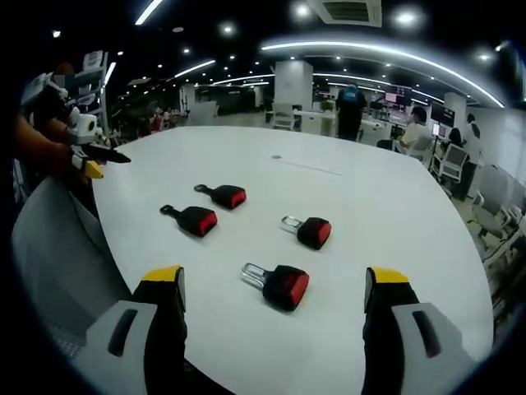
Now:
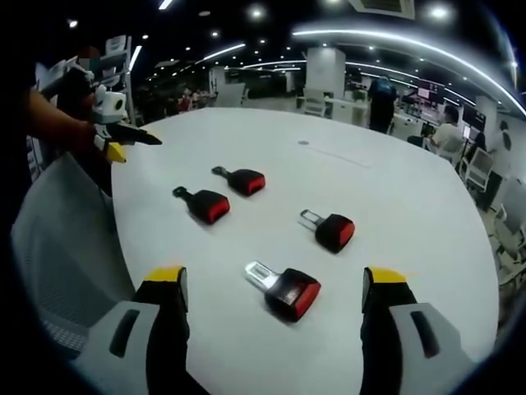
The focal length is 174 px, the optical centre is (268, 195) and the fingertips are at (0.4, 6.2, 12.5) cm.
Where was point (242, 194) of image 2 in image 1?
[226, 208]
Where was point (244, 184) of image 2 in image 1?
[227, 199]
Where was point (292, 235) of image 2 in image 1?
[275, 239]
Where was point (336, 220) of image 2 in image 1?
[314, 222]
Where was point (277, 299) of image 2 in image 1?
[273, 291]
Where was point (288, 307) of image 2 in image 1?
[284, 297]
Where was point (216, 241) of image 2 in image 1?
[209, 251]
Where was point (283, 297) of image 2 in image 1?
[279, 289]
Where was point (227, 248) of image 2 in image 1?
[220, 255]
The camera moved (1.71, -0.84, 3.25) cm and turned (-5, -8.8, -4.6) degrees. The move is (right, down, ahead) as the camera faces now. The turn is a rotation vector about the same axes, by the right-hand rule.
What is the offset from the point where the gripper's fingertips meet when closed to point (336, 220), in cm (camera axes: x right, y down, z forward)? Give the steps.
In image 1: (314, 222)
Lens distortion: small
Without the rotation = (314, 222) rotated by (5, 8.8, 4.6) degrees = (341, 212)
Parallax in y = 212 − 220 = -8 px, too small to triangulate
Depth ≈ 24.1 cm
Right of the camera ≈ 10.1 cm
Down from the camera ≈ 3.8 cm
Offset = (right, down, depth) − fingertips = (10.1, 3.8, 24.1) − (0.4, 6.2, 12.5) = (9.7, -2.4, 11.6) cm
Is that point where the fingertips would close? no
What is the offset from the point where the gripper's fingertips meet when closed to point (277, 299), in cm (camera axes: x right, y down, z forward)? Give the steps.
In image 1: (273, 291)
Lens distortion: significant, but it mostly cancels in the depth
Without the rotation = (273, 291) rotated by (5, 8.8, 4.6) degrees = (292, 274)
Parallax in y = 274 − 299 = -25 px
Pixels from centre = 274 − 195 = 79 px
Depth = (focal length × move down − pixels from centre × move ahead) / parallax = (174 × (-0.84) − 79 × 3.25) / (-25) = (-146.16 − 256.75) / (-25) = -402.91 / (-25) = 16.1 cm
Right of the camera ≈ 1.0 cm
Down from the camera ≈ 11.0 cm
Offset = (right, down, depth) − fingertips = (1.0, 11.0, 16.1) − (0.4, 6.2, 12.5) = (0.6, 4.8, 3.6) cm
Is that point where the fingertips would close? no
